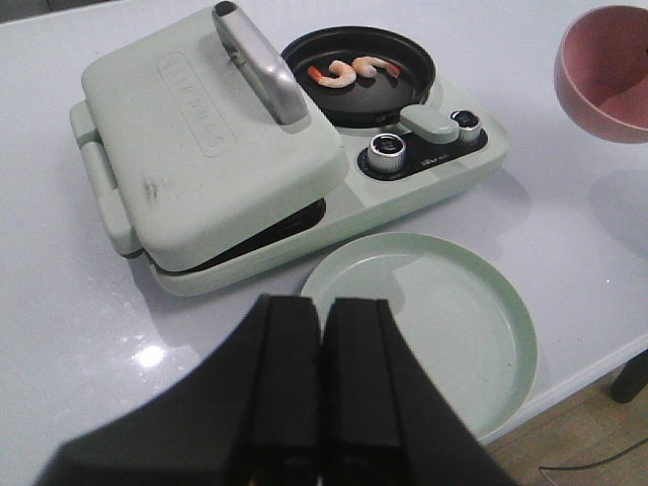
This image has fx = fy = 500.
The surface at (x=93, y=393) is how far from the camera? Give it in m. 0.369 meters
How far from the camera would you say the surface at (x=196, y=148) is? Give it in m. 0.379 meters
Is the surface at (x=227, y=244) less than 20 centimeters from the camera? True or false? false
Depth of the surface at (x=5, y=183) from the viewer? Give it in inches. 20.2 inches
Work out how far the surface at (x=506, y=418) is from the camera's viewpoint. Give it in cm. 33.7 centimeters
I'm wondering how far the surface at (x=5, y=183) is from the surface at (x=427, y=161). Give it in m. 0.425 meters
